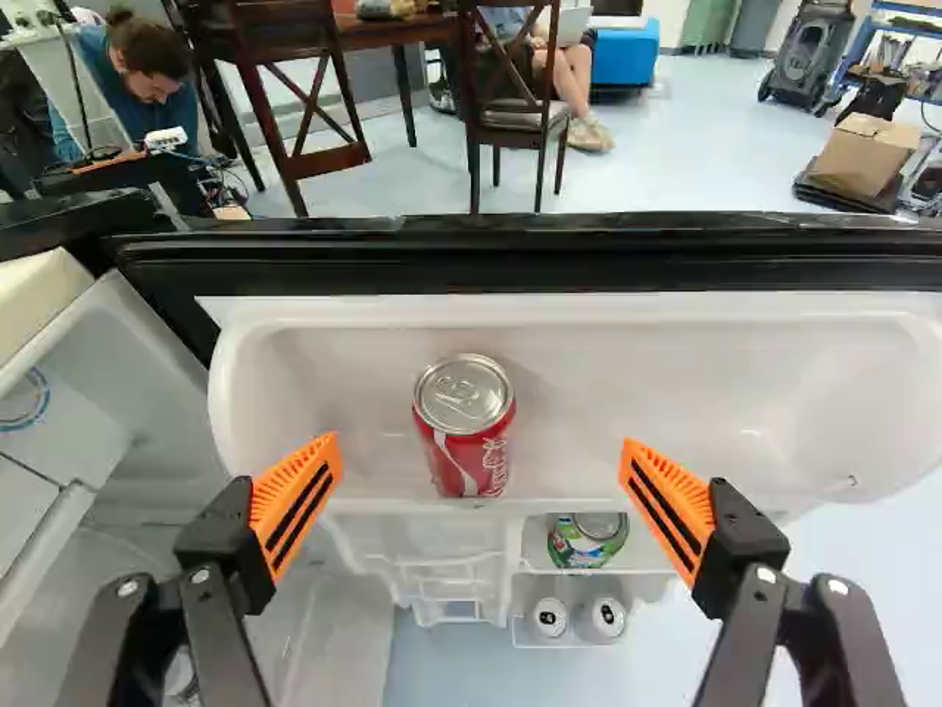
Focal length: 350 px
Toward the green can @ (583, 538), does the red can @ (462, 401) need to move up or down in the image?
down

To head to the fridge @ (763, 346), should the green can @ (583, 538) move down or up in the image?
up

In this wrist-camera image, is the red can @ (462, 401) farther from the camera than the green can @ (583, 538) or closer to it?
closer

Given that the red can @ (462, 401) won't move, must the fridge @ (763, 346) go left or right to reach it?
left

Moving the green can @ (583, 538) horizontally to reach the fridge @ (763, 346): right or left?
right

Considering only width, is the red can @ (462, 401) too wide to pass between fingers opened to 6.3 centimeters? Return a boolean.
false

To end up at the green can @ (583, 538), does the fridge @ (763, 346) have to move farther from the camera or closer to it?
farther

